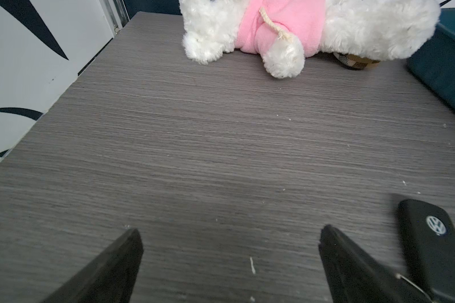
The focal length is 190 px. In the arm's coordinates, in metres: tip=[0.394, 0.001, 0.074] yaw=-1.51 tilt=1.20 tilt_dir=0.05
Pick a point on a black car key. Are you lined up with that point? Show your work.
Black car key: at (436, 260)
Going straight down, the gripper lands at: (224, 263)
Error right in the picture ≈ 0.152 m
Error up in the picture ≈ 0.001 m
Picture right, in the arm's axes = (cos(yaw), sin(yaw)) = (cos(-1.51), sin(-1.51)) = (0.061, -0.998)
Picture up, in the arm's axes = (-sin(yaw), cos(yaw)) = (0.998, 0.061)
Move = error right × picture right + error up × picture up = 0.152 × (0.061, -0.998) + 0.001 × (0.998, 0.061) = (0.010, -0.152) m
New position = tip + move = (0.394, 0.001) + (0.010, -0.152) = (0.404, -0.151) m
Distance to move = √(0.010² + (-0.152)²) = 0.152 m
Lined up (within 0.02 m)? 0.152 ≥ 0.02, so no
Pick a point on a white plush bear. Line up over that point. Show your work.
White plush bear: at (284, 13)
Going straight down, the gripper lands at: (224, 263)
Error right in the picture ≈ 0.070 m
Error up in the picture ≈ 0.237 m
Picture right, in the arm's axes = (cos(yaw), sin(yaw)) = (cos(-1.51), sin(-1.51)) = (0.061, -0.998)
Picture up, in the arm's axes = (-sin(yaw), cos(yaw)) = (0.998, 0.061)
Move = error right × picture right + error up × picture up = 0.070 × (0.061, -0.998) + 0.237 × (0.998, 0.061) = (0.241, -0.055) m
New position = tip + move = (0.394, 0.001) + (0.241, -0.055) = (0.635, -0.054) m
Distance to move = √(0.241² + (-0.055)²) = 0.247 m
Already lined up (within 0.02 m)? 0.247 ≥ 0.02, so no
